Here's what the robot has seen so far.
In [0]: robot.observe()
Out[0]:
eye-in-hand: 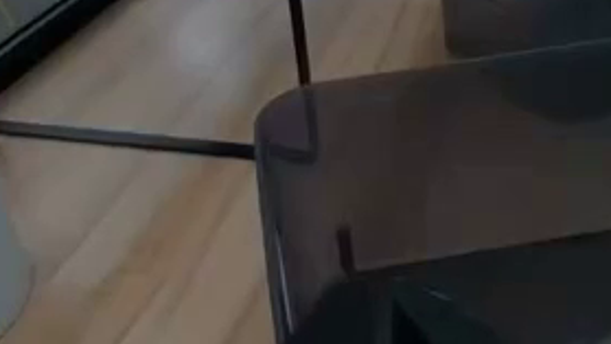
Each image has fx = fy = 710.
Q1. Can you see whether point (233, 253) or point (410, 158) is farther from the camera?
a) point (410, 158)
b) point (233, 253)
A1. b) point (233, 253)

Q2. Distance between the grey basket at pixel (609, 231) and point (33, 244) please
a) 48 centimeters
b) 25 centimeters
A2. b) 25 centimeters

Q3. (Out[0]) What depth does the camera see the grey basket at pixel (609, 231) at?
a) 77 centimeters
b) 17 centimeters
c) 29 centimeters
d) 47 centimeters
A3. c) 29 centimeters

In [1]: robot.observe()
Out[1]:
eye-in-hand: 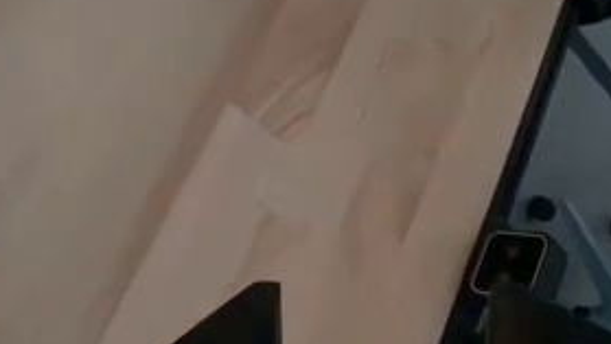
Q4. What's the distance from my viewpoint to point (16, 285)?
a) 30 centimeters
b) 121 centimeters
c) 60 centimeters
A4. a) 30 centimeters

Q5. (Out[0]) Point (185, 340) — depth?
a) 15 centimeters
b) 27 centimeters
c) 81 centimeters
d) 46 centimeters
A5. b) 27 centimeters

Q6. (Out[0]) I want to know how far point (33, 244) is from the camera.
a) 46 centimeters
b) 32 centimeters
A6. b) 32 centimeters

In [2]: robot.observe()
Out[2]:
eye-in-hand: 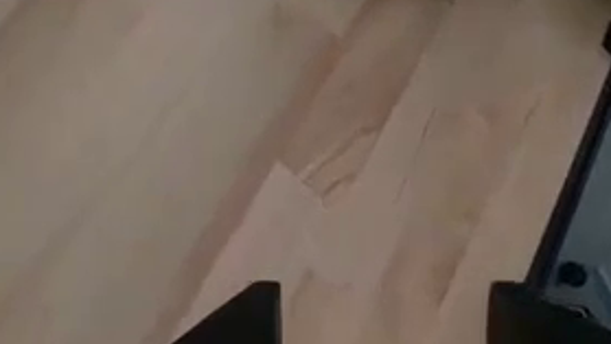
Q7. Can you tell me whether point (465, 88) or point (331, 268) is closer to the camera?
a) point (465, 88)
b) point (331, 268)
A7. b) point (331, 268)

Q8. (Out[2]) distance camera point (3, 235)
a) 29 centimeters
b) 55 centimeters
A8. a) 29 centimeters

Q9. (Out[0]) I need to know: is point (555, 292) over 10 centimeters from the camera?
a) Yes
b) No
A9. a) Yes

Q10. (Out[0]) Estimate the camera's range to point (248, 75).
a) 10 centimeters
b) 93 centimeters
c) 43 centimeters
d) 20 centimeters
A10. c) 43 centimeters

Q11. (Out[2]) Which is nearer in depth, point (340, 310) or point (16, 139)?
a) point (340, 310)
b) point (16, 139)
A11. b) point (16, 139)

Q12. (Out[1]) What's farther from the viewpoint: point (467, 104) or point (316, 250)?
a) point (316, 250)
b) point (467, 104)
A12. b) point (467, 104)

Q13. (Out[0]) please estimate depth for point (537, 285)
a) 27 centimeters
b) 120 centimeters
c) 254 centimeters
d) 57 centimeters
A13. a) 27 centimeters

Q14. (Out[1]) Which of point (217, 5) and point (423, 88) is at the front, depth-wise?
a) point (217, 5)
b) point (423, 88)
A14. a) point (217, 5)

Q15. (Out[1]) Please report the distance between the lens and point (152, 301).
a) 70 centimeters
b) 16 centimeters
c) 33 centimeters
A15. c) 33 centimeters

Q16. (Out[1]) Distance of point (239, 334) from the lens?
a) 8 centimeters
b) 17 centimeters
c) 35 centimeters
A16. a) 8 centimeters

